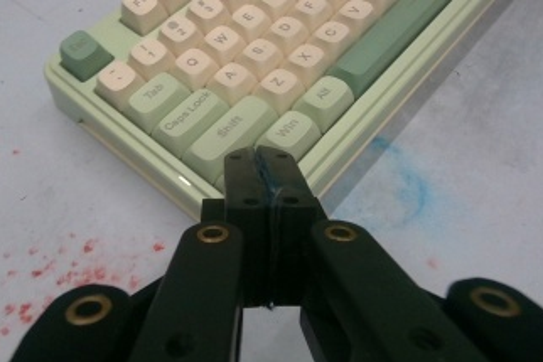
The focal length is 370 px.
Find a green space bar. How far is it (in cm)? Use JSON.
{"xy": [361, 64], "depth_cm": 15.6}
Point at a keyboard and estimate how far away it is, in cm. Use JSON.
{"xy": [194, 79], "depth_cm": 16.2}
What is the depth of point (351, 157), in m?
0.161
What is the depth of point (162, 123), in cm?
15.0
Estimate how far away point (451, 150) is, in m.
0.165
